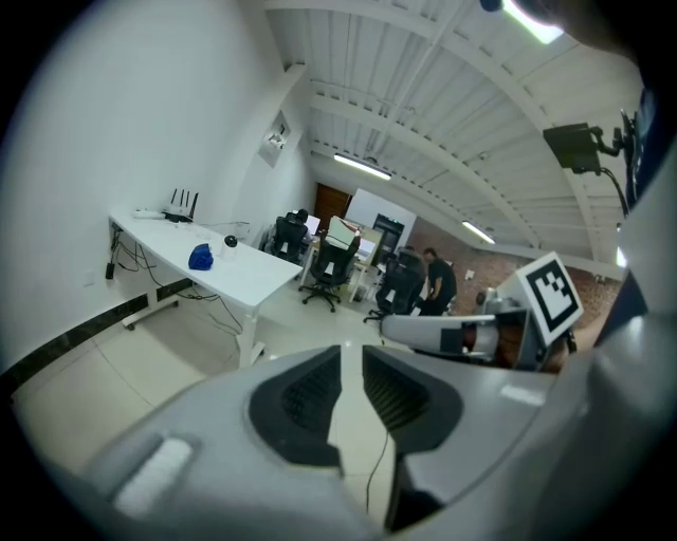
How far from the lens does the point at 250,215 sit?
5.718ft

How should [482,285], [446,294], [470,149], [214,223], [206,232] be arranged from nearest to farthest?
1. [206,232]
2. [214,223]
3. [470,149]
4. [446,294]
5. [482,285]

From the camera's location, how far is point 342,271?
2.10 metres

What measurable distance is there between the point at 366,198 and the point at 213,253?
4226 mm

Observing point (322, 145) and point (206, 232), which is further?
point (322, 145)

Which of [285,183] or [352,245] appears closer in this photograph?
[352,245]

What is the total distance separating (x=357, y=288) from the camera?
9.089ft

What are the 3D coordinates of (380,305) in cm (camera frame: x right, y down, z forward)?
(48.4, 50.1, 207.1)

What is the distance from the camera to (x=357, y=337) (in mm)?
1753

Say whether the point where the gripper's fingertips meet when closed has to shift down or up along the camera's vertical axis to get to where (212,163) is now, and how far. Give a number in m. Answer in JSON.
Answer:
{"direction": "up", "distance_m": 1.007}

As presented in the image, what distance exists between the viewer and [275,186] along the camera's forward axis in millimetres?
2044

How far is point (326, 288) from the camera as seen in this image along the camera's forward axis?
245.2cm

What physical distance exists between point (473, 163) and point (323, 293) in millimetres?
3043

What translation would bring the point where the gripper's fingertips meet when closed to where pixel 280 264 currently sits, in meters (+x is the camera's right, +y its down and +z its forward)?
(-0.369, -0.075, 0.766)

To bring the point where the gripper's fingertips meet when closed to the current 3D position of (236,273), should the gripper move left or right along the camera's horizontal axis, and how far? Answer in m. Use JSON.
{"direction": "left", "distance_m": 0.429}

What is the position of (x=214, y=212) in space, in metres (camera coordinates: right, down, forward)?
(-1.352, -0.581, 1.345)

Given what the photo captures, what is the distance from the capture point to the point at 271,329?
1.35 m

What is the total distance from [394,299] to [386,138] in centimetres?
255.0

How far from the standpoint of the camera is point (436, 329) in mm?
110

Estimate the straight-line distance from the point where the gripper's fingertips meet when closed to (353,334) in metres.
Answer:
1.84

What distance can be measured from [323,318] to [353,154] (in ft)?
11.22

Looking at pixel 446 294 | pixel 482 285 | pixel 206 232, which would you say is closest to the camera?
pixel 206 232

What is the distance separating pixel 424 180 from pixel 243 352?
3.95 meters

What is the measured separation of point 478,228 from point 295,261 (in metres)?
3.94

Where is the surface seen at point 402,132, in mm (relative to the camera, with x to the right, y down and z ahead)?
(818, -1913, 1762)

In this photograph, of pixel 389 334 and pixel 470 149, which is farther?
pixel 470 149

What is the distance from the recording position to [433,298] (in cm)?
246.3
